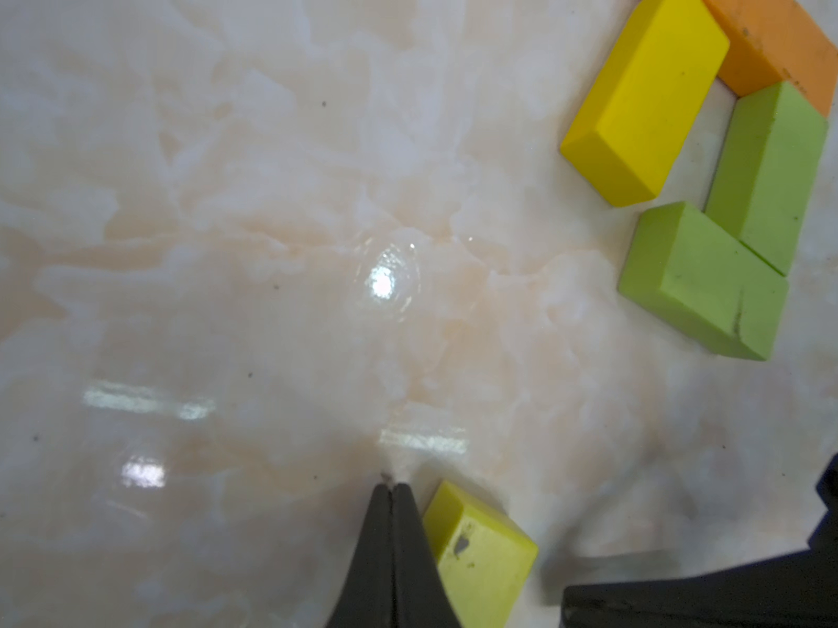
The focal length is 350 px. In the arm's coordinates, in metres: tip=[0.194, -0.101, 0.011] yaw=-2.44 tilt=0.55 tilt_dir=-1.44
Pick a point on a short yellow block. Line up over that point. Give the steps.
Short yellow block: at (483, 552)
Spot straight below the gripper: (390, 499)
Offset right in the picture ≈ 0.018 m
Offset up in the picture ≈ -0.008 m
Picture right, in the arm's axes = (cos(yaw), sin(yaw)) = (cos(-2.44), sin(-2.44)) = (-0.764, -0.645)
Picture up, in the arm's axes = (-sin(yaw), cos(yaw)) = (0.645, -0.764)
Move = offset right × picture right + offset up × picture up = 0.018 × (-0.764, -0.645) + (-0.008) × (0.645, -0.764) = (-0.019, -0.005) m
New position = tip + move = (0.194, -0.101) + (-0.019, -0.005) = (0.175, -0.106) m
Distance to move = √((-0.019)² + (-0.005)²) = 0.01965 m
Lined up before moving (within 0.02 m)? 0.01965 < 0.02, so yes
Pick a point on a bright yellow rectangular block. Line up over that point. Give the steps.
Bright yellow rectangular block: at (640, 108)
Spot straight below the gripper: (390, 499)
Offset right in the picture ≈ 0.071 m
Offset up in the picture ≈ 0.105 m
Picture right, in the arm's axes = (cos(yaw), sin(yaw)) = (cos(-2.44), sin(-2.44)) = (-0.764, -0.645)
Picture up, in the arm's axes = (-sin(yaw), cos(yaw)) = (0.645, -0.764)
Move = offset right × picture right + offset up × picture up = 0.071 × (-0.764, -0.645) + 0.105 × (0.645, -0.764) = (0.013, -0.126) m
New position = tip + move = (0.194, -0.101) + (0.013, -0.126) = (0.207, -0.227) m
Distance to move = √(0.013² + (-0.126)²) = 0.127 m
Lined up before moving (within 0.02 m)? 0.127 ≥ 0.02, so no
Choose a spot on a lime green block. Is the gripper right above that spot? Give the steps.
Lime green block: at (766, 173)
Spot straight below the gripper: (390, 499)
Offset right in the picture ≈ 0.132 m
Offset up in the picture ≈ 0.093 m
Picture right, in the arm's axes = (cos(yaw), sin(yaw)) = (cos(-2.44), sin(-2.44)) = (-0.764, -0.645)
Picture up, in the arm's axes = (-sin(yaw), cos(yaw)) = (0.645, -0.764)
Move = offset right × picture right + offset up × picture up = 0.132 × (-0.764, -0.645) + 0.093 × (0.645, -0.764) = (-0.041, -0.156) m
New position = tip + move = (0.194, -0.101) + (-0.041, -0.156) = (0.153, -0.257) m
Distance to move = √((-0.041)² + (-0.156)²) = 0.161 m
Lined up (within 0.02 m)? 0.161 ≥ 0.02, so no
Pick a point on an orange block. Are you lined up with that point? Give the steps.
Orange block: at (780, 46)
Spot straight below the gripper: (390, 499)
Offset right in the picture ≈ 0.138 m
Offset up in the picture ≈ 0.134 m
Picture right, in the arm's axes = (cos(yaw), sin(yaw)) = (cos(-2.44), sin(-2.44)) = (-0.764, -0.645)
Picture up, in the arm's axes = (-sin(yaw), cos(yaw)) = (0.645, -0.764)
Move = offset right × picture right + offset up × picture up = 0.138 × (-0.764, -0.645) + 0.134 × (0.645, -0.764) = (-0.019, -0.191) m
New position = tip + move = (0.194, -0.101) + (-0.019, -0.191) = (0.175, -0.292) m
Distance to move = √((-0.019)² + (-0.191)²) = 0.192 m
Lined up (within 0.02 m)? 0.192 ≥ 0.02, so no
